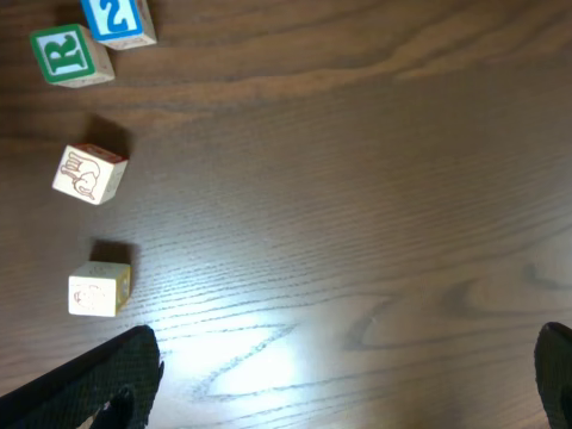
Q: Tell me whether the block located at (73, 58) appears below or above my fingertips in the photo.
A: above
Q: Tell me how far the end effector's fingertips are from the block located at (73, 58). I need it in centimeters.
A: approximately 25.0 centimetres
